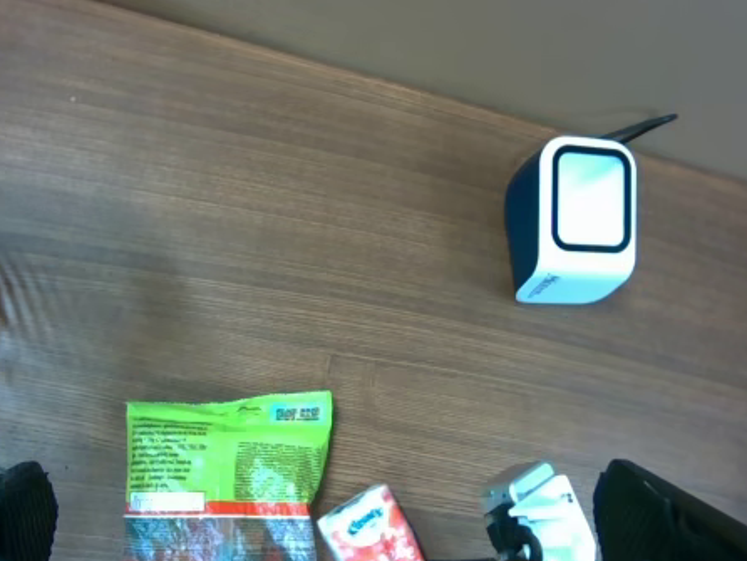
**To bring the white barcode scanner to the middle of the view, should the viewport pan right or left?**
right

**From the camera's view, which way, right or left, would the white barcode scanner need to slide to meet the gripper?**
left

**If the centre marker had to be moved to sit on the green snack bag at pixel (228, 458), should the marker go right or left?**
left

